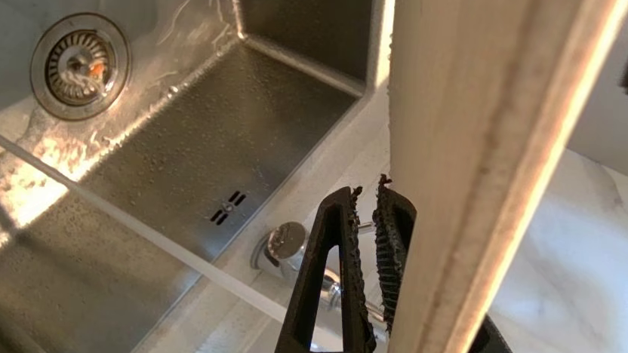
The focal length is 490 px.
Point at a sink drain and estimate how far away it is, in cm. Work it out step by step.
Pixel: (79, 59)
Edge pixels: (79, 13), (79, 119)
Apparent size = 119 - 13 = 106 px
Actual size ≈ 11.1 cm
Depth = focal length · actual size / apparent size = 490 · 11.1 / 106 = 51.3 cm
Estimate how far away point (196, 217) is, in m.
0.555
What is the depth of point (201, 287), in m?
0.522
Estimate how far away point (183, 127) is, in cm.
61.5
